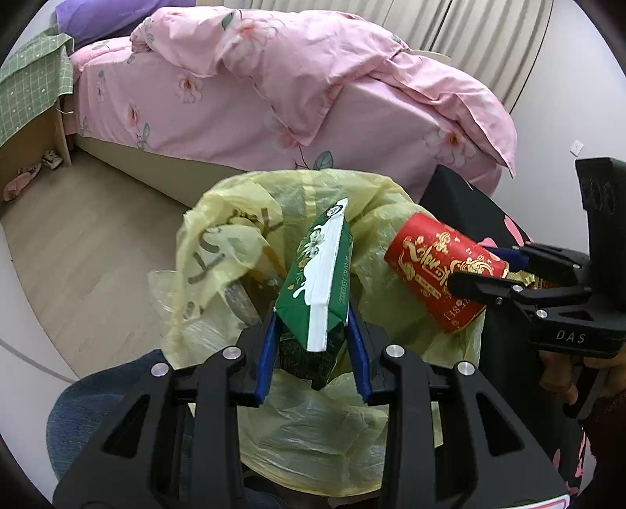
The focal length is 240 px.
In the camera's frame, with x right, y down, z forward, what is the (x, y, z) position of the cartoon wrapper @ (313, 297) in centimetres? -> (0.1, 1.8, 9.1)
